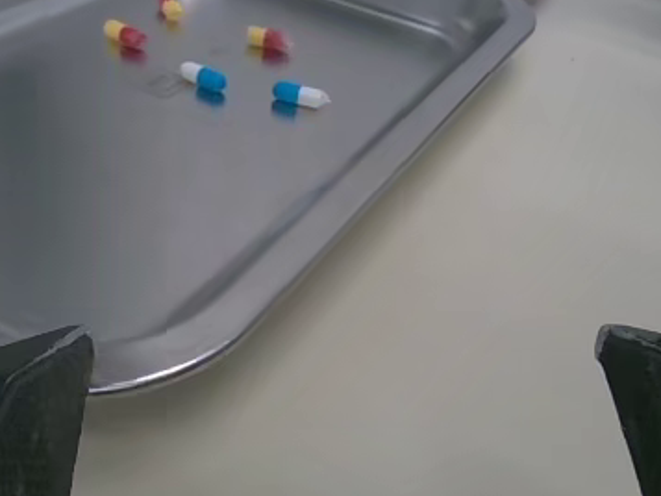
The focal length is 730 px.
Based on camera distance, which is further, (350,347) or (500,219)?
(500,219)

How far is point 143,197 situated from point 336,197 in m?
0.062

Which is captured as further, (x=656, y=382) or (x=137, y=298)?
(x=137, y=298)

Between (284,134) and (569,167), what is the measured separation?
0.343 feet

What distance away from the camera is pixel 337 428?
0.165 m

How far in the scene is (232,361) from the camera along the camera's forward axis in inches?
6.85

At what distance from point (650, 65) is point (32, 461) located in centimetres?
35.8

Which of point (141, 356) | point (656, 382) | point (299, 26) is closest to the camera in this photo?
point (656, 382)

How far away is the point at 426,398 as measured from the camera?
0.176m

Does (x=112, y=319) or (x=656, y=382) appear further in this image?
(x=112, y=319)

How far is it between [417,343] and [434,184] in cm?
7.7

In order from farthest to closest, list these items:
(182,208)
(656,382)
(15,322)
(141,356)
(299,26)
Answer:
(299,26) → (182,208) → (15,322) → (141,356) → (656,382)

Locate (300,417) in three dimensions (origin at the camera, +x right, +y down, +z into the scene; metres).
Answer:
(-0.007, 0.039, 0.165)

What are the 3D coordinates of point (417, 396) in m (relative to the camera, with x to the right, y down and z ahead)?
(0.021, 0.036, 0.176)

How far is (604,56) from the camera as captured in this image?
1.184 ft

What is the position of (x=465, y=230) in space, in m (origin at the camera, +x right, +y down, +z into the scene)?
(0.042, -0.005, 0.231)

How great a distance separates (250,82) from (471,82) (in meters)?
0.085

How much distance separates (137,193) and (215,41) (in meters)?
0.118

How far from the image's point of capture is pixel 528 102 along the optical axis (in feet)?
1.016

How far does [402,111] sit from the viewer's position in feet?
0.928

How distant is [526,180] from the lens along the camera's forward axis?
0.857ft

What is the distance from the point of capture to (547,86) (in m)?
0.325

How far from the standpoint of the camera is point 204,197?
8.85 inches
